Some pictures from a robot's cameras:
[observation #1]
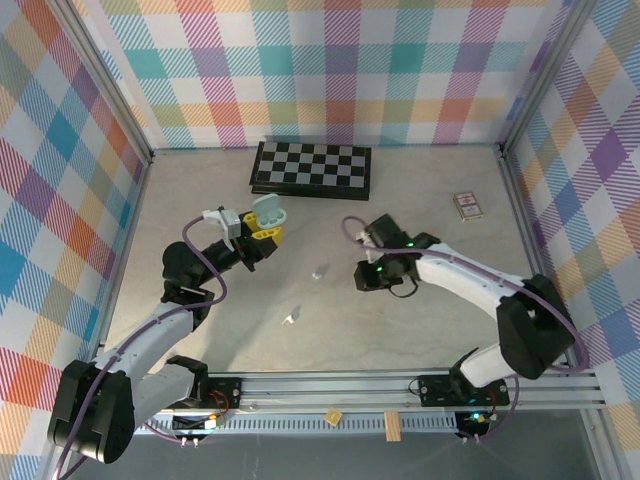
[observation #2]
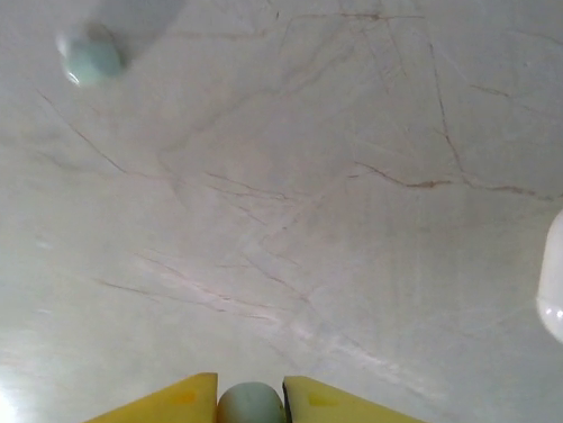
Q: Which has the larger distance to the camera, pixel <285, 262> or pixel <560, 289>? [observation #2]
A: Pixel <285, 262> is farther.
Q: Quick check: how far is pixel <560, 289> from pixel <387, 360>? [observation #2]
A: 5.9 centimeters
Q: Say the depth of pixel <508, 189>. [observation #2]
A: Pixel <508, 189> sits about 13.6 centimeters away.
